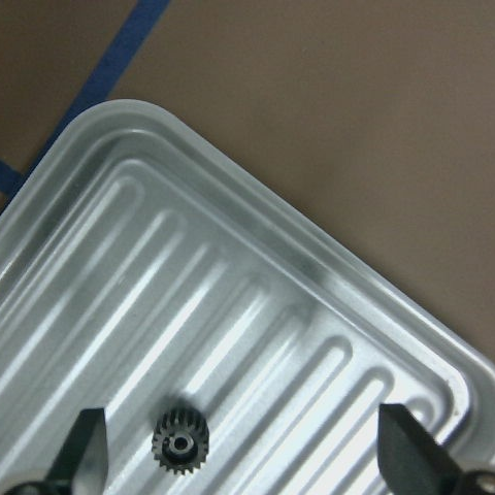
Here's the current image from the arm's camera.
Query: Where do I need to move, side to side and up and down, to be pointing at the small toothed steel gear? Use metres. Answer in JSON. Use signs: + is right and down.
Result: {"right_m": -0.021, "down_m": 0.017}
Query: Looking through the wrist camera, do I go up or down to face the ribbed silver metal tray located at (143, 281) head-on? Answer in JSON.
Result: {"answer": "up"}
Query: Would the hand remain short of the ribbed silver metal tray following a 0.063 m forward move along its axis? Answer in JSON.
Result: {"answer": false}
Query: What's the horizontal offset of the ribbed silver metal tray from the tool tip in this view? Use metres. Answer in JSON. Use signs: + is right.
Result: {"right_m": -0.035}
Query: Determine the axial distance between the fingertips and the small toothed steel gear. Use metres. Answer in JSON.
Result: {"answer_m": 0.016}
